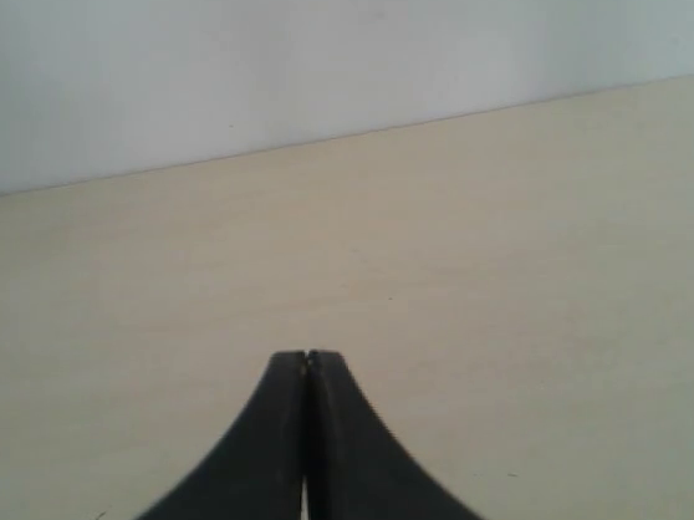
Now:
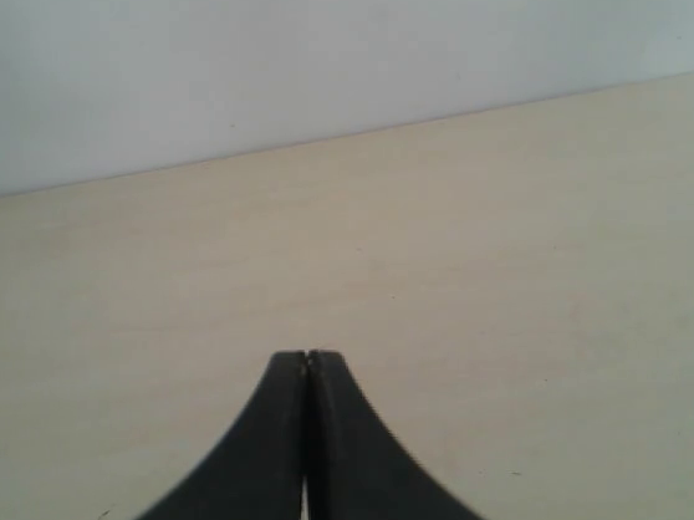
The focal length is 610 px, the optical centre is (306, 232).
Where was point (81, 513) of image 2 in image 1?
[78, 514]
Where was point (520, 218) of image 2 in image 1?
[519, 219]
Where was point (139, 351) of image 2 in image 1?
[137, 351]
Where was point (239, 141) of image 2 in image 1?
[238, 141]
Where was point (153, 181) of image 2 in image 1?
[152, 180]
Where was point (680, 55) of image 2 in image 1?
[680, 56]
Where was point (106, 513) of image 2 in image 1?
[103, 514]
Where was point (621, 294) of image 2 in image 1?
[620, 296]
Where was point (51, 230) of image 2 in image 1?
[50, 230]
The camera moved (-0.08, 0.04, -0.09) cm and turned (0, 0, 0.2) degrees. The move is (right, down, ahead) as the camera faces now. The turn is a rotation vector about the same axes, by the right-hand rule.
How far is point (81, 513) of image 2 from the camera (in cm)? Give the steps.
In image 1: (78, 514)
Lens distortion: small
Corrected for the turn = (78, 514) rotated by (0, 0, -0.2) degrees = (79, 515)
Disparity in x = 79 − 81 = -2 px, too small to triangulate
Estimated depth ≈ 32.9 cm
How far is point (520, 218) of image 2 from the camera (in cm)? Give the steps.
In image 1: (519, 219)
Lens distortion: small
Corrected for the turn = (519, 219) rotated by (0, 0, -0.2) degrees = (519, 218)
Disparity in x = 519 − 520 = -1 px, too small to triangulate
Estimated depth ≈ 49.3 cm
